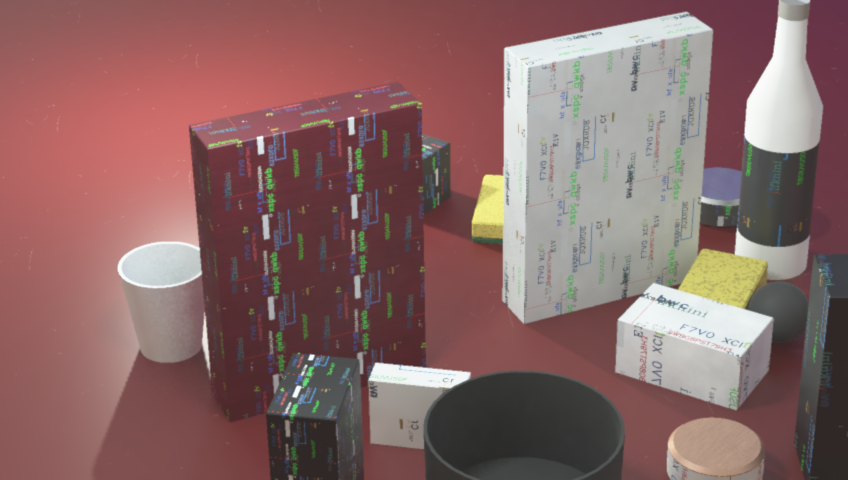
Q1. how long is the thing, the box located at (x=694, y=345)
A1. It's about 0.5 feet long.

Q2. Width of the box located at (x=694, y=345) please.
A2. I'd put it at 0.3 feet.

